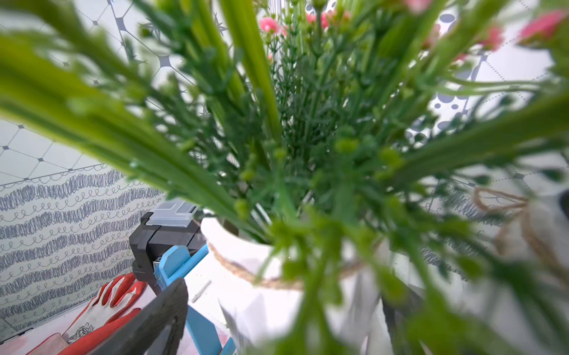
Prompt: From where this photo was taken, how far away is the surface at x=395, y=315?
Response: 84 millimetres

Prompt: Seen from the camera, which is farther off, the surface at x=206, y=314 or the surface at x=413, y=332?
Response: The surface at x=206, y=314

Prompt: From where this photo was taken, how far away is the surface at x=191, y=304?
Response: 135 millimetres

